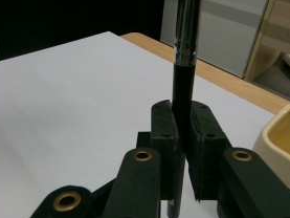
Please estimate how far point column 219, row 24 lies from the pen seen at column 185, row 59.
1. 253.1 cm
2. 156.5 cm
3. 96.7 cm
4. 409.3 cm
2
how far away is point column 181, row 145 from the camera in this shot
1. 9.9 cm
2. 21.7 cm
1
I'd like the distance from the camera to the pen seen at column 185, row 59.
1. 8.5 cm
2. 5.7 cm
1
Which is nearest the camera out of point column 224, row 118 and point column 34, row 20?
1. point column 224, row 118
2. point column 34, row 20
1
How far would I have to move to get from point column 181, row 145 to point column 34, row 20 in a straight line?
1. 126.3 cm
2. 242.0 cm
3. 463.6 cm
1
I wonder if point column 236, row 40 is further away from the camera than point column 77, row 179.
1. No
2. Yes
2
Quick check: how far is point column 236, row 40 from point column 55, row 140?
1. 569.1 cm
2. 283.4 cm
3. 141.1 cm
3
